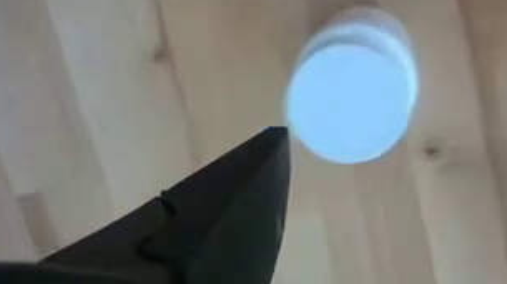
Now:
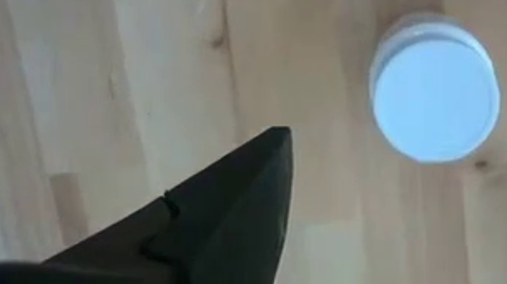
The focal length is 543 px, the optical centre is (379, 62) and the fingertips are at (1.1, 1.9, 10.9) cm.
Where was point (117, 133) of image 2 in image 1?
[75, 153]
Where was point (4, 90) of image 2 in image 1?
out of view
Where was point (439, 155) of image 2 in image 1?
[360, 153]
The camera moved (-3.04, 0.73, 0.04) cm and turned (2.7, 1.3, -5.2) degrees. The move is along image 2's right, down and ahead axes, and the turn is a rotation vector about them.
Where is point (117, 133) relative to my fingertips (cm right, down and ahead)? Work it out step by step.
Same point in image 1: (75, 153)
Lens distortion: small
Without the rotation = (75, 153) rotated by (-2.7, -1.3, 5.2) degrees = (48, 152)
Shift in x = 48 - 117 = -69 px
Pixels from centre = 48 - 379 = -331 px
Depth = (focal length * move right - pixels from centre * move ahead) / shift = (543 * (-3.04) - (-331) * 0.04) / (-69) = (-1650.72 - (-13.24)) / (-69) = -1637.48 / (-69) = 23.7 cm
Right of the camera = (x - centre x) * depth / focal length = (117 - 379) * 23.7 / 543 = -11.4 cm
Down from the camera = (y - centre y) * depth / focal length = (133 - 62) * 23.7 / 543 = 3.1 cm
From the fingertips = (right, down, depth) - fingertips = (-11.4, 3.1, 23.7) - (1.1, 1.9, 10.9) = (-12.5, 1.2, 12.8) cm
If I closed now, would that point be between the fingertips? no
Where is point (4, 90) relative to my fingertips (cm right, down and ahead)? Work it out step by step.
Same point in image 1: out of view, so can't triangulate
Estimated depth: about 22.7 cm
Right of the camera: about -15.9 cm
Down from the camera: about 1.2 cm
From the fingertips = (right, down, depth) - fingertips = (-15.9, 1.2, 22.7) - (1.1, 1.9, 10.9) = (-17.0, -0.7, 11.8) cm
If I closed now, would that point be between the fingertips? no
